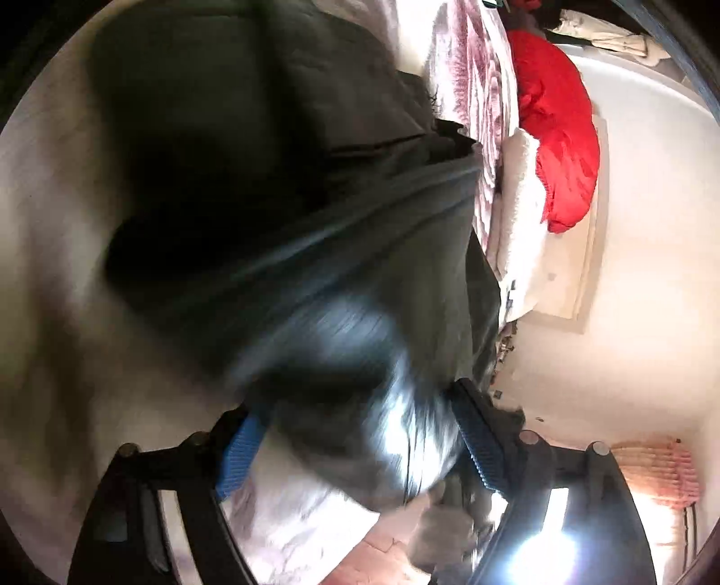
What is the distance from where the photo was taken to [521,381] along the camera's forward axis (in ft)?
4.74

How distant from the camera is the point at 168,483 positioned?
48 millimetres

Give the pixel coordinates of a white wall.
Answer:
[638, 251]

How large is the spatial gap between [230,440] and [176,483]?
2.5 cm

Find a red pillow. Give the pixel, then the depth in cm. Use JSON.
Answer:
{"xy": [558, 149], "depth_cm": 71.6}

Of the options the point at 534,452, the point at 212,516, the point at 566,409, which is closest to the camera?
the point at 212,516

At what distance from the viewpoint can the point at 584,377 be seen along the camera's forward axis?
1.21 metres

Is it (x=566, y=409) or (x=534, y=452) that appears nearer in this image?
(x=534, y=452)

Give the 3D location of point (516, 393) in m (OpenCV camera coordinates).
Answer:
(0.993, 0.586, 1.482)

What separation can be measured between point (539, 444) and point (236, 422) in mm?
99

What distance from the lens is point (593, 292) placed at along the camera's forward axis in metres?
1.06

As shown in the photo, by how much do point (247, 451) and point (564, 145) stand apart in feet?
3.98

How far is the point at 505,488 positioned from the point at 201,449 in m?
0.09

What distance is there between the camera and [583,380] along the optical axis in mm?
1219

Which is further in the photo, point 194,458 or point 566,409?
point 566,409

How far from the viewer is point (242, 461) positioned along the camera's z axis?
0.07 m

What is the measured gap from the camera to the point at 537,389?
139.5cm

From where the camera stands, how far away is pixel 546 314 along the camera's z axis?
123.8 centimetres

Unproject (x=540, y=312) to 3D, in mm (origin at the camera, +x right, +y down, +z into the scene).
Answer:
(969, 58, 1253)
